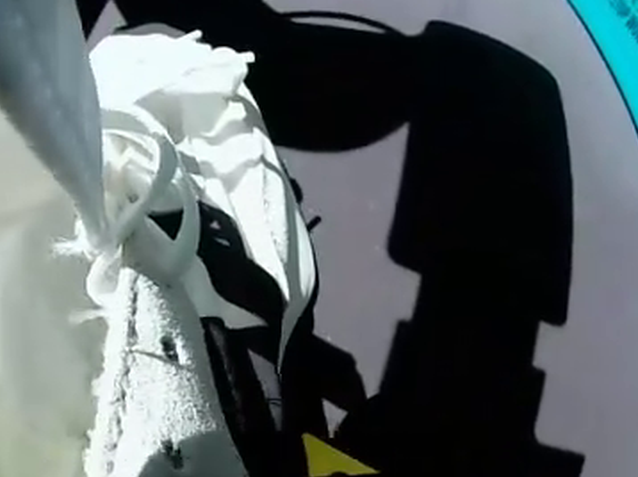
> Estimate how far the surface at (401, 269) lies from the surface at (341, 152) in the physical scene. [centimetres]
Straight line: 6.4 cm.
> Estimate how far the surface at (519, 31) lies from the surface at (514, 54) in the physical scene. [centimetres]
Straight line: 4.1 cm.
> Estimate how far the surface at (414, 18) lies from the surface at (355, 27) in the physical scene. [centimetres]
Straight line: 4.7 cm.
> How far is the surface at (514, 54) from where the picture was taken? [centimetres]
Its depth is about 22.3 cm.
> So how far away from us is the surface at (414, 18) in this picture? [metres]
0.227 m.
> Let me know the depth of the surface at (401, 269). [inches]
It's about 6.4 in away.
